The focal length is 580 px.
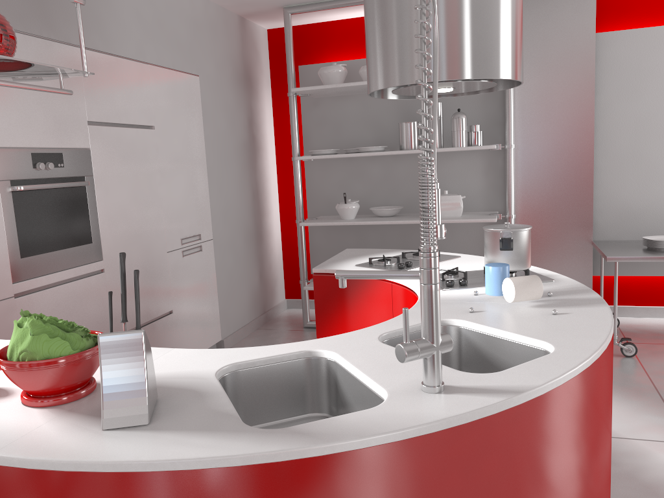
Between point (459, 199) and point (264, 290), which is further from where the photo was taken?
point (264, 290)

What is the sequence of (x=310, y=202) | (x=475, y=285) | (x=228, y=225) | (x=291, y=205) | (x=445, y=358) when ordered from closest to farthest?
(x=445, y=358) < (x=475, y=285) < (x=228, y=225) < (x=310, y=202) < (x=291, y=205)

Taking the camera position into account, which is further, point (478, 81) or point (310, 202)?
point (310, 202)

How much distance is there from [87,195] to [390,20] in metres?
1.80

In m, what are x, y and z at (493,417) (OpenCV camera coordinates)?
(0.32, 0.33, 1.14)

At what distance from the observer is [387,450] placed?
3.45ft

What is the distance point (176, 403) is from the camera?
1236 millimetres

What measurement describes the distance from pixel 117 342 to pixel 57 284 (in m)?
1.90

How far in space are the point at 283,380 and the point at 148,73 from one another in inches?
104

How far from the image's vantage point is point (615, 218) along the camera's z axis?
434 centimetres

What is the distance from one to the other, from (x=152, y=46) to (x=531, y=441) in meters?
3.25

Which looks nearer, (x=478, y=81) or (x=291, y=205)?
(x=478, y=81)

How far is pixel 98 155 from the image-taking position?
3.07m

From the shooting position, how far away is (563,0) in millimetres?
4151

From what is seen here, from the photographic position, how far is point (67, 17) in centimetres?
287

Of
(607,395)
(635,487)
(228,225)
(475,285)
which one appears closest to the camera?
(607,395)

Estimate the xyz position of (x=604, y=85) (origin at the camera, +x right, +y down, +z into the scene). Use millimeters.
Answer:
(1997, -1197, 4221)

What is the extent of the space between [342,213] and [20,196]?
242cm

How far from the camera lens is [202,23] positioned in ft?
13.5

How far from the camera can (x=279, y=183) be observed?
542cm

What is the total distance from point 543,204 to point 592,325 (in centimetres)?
298

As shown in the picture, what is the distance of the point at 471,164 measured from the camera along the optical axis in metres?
4.58

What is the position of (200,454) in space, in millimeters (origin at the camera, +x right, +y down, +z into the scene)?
(-230, 360, 1007)
